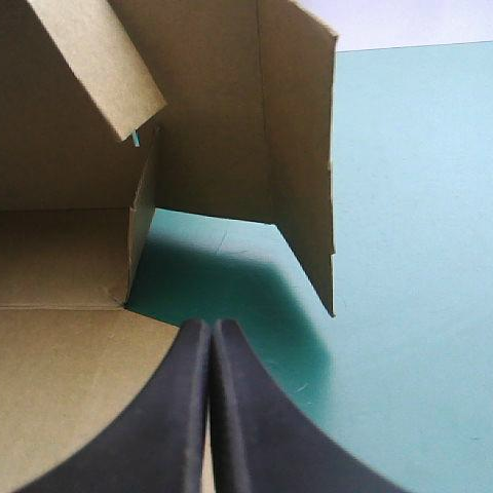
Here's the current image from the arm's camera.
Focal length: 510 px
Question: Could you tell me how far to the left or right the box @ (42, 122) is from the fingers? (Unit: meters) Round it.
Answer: 0.11 m to the left

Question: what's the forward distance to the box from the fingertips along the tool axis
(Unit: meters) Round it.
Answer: 0.25 m

